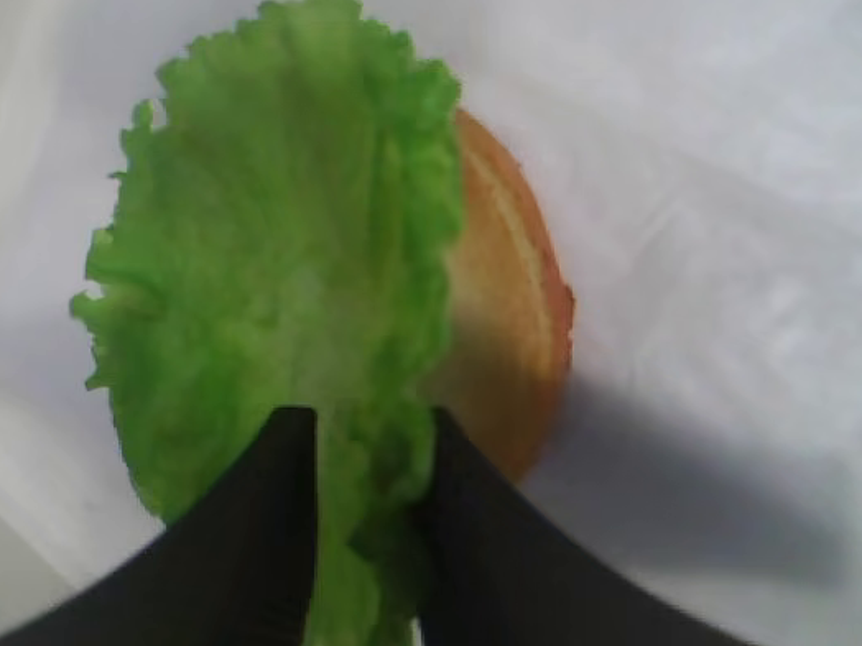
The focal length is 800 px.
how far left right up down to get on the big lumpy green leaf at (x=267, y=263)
Left by 17 millimeters, up by 19 millimeters
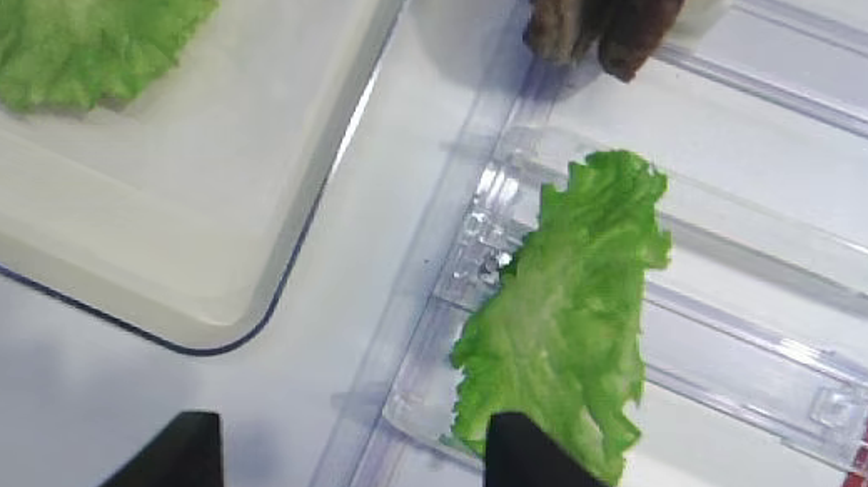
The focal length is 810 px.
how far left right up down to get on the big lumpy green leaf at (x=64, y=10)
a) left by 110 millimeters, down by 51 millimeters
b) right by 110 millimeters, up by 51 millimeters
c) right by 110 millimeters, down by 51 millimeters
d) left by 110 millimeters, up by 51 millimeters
d
